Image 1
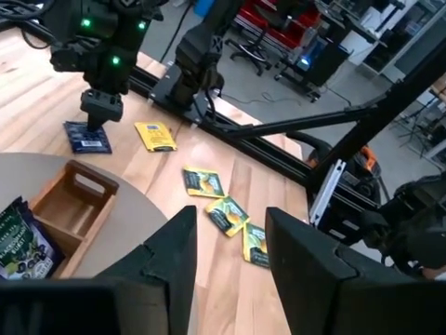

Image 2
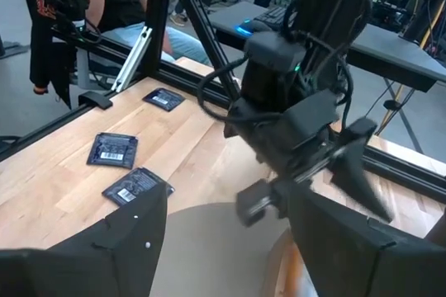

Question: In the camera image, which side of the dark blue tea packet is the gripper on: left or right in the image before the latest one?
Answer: Right.

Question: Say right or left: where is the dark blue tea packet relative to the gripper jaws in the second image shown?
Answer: Left.

